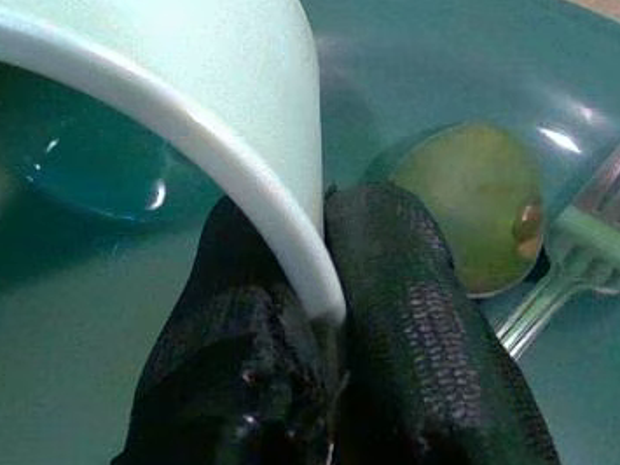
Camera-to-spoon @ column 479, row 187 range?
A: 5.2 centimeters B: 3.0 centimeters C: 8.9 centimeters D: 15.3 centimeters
D
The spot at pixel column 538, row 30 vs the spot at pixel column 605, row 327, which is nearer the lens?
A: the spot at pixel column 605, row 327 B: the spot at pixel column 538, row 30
A
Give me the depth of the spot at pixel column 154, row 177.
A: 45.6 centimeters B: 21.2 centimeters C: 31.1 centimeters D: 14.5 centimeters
D
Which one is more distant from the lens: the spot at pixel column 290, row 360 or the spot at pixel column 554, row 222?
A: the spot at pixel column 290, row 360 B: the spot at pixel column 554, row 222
B
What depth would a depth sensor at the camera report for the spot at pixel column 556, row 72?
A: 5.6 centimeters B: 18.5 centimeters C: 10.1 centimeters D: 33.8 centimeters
B
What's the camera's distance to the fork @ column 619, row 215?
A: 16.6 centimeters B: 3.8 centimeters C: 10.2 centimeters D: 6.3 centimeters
A
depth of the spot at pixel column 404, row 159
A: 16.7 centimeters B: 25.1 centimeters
A
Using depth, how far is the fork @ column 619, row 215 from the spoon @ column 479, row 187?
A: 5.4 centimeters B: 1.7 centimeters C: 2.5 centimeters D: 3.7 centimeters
D
